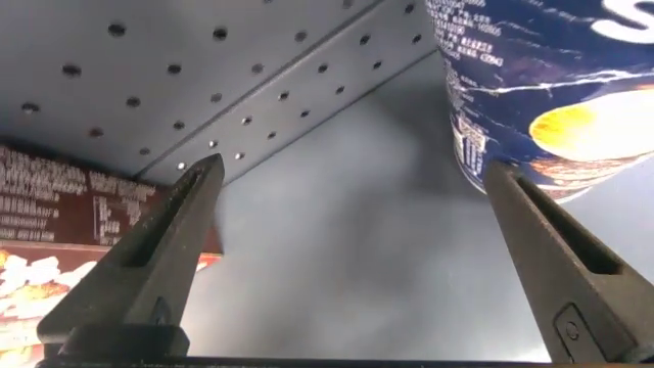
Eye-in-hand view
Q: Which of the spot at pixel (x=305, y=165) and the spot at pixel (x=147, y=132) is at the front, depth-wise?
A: spot at pixel (x=147, y=132)
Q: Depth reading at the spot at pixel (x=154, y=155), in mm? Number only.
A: 176
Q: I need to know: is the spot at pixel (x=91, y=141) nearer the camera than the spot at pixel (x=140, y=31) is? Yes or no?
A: no
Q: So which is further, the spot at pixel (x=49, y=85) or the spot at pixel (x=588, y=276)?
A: spot at pixel (x=49, y=85)
